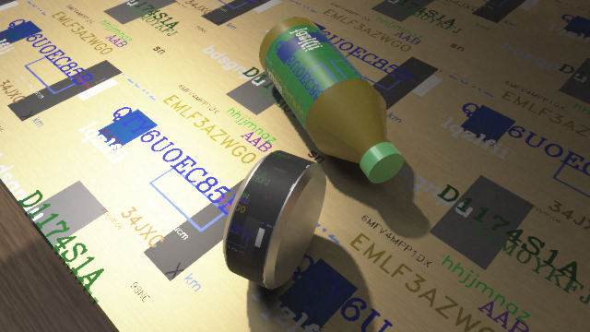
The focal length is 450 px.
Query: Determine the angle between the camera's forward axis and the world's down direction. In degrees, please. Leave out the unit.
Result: 42
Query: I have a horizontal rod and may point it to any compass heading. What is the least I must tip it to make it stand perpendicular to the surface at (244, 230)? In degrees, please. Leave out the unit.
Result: 40
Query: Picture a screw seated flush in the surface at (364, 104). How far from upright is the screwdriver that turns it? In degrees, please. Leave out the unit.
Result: 31
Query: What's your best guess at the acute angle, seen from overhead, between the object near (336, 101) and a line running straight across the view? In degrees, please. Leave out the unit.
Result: 65
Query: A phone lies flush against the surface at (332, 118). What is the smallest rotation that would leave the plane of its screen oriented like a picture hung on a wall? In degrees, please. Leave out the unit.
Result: 35
